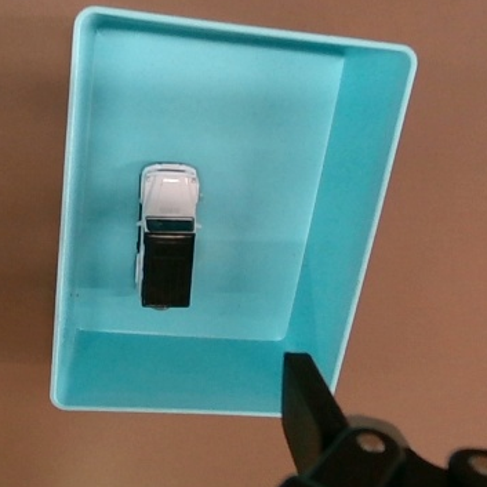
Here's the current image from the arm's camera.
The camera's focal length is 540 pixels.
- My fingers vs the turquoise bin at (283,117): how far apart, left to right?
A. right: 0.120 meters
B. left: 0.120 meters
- A. right: 0.120 meters
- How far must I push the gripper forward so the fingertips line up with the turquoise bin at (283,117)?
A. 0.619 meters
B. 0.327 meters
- B. 0.327 meters
